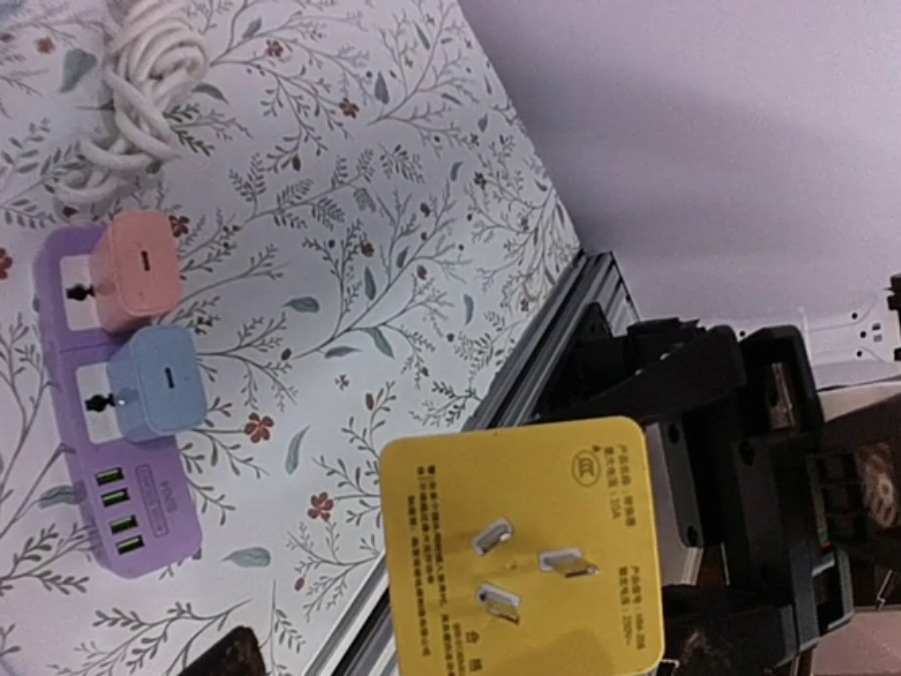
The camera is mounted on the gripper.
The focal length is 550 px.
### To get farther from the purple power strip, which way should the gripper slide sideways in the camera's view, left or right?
right

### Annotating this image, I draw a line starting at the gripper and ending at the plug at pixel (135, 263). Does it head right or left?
left

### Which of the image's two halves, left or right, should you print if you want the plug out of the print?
right

